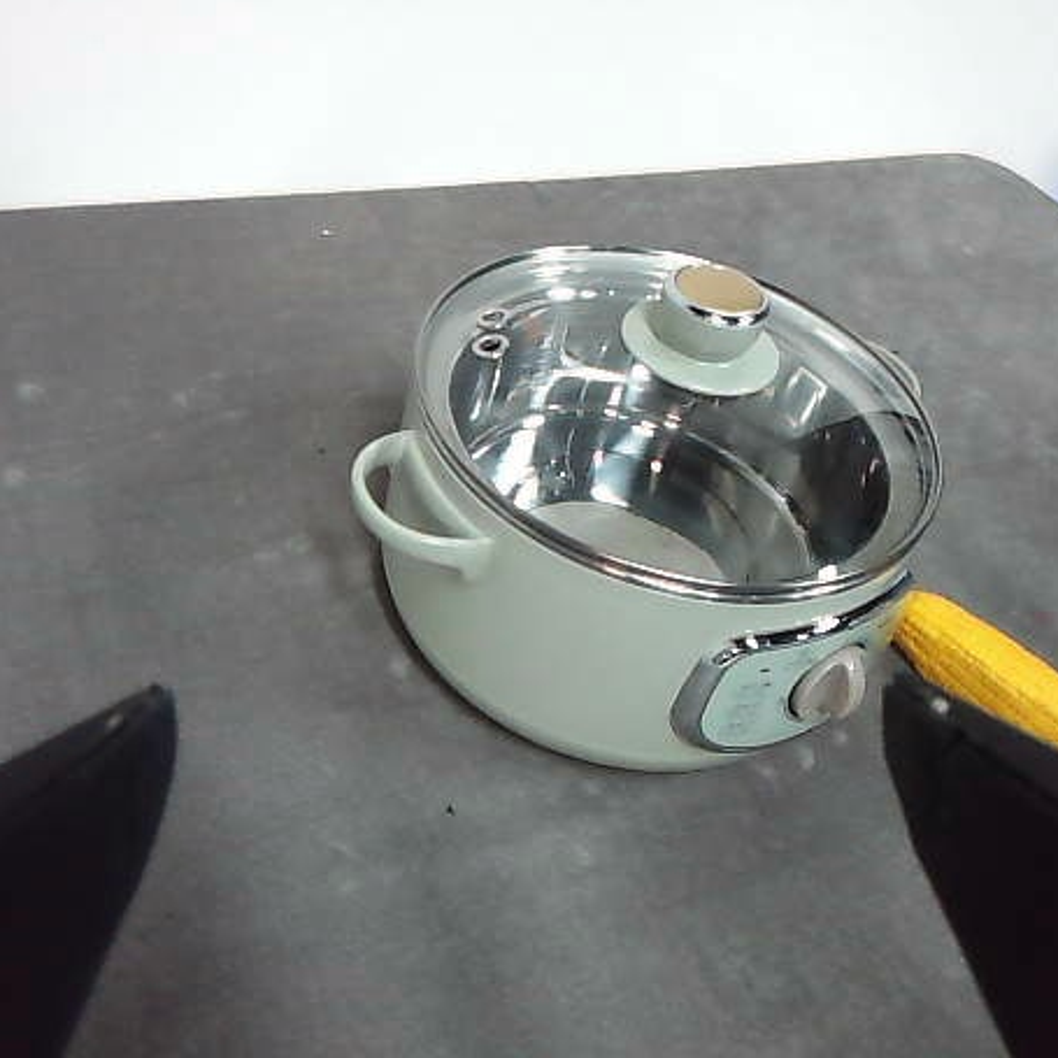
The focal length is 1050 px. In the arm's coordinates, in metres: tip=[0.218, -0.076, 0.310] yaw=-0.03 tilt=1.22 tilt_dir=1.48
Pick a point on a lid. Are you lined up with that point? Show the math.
Lid: at (789, 470)
Going straight down, the gripper lands: below the image
Error right in the image ≈ 0.175 m
Error up in the image ≈ 0.347 m
Image right, in the arm's axes = (cos(yaw), sin(yaw)) = (cos(-0.03), sin(-0.03)) = (1.000, -0.030)
Image up, in the arm's axes = (-sin(yaw), cos(yaw)) = (0.030, 1.000)
Move = error right × image right + error up × image up = 0.175 × (1.000, -0.030) + 0.347 × (0.030, 1.000) = (0.185, 0.342) m
Goal = tip + move = (0.218, -0.076) + (0.185, 0.342) = (0.403, 0.266) m
Distance to move = √(0.185² + 0.342²) = 0.389 m
Lined up (within 0.02 m)? 0.389 ≥ 0.02, so no
